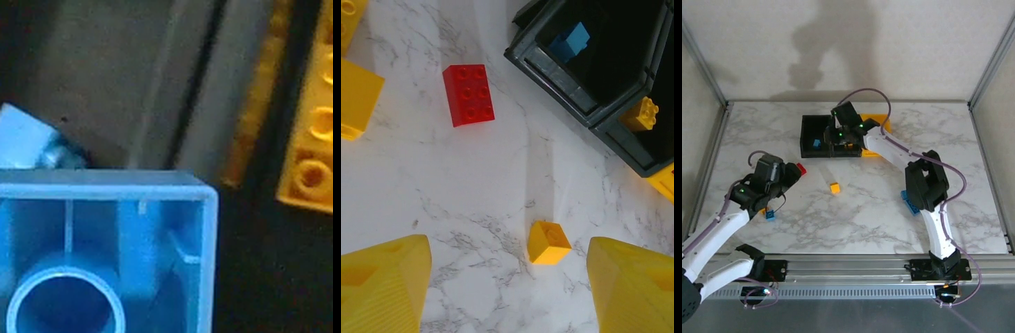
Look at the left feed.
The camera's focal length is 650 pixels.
Q1. Quick one: the spot at x=10, y=224 or the spot at x=328, y=196, which is farther out from the camera?
A1. the spot at x=328, y=196

Q2. Quick one: the blue brick located at x=67, y=315 or the spot at x=100, y=30, which is farther out from the camera?
A2. the spot at x=100, y=30

Q3. Quick one: the spot at x=143, y=17 or the spot at x=323, y=13, which is farther out from the camera?
A3. the spot at x=143, y=17

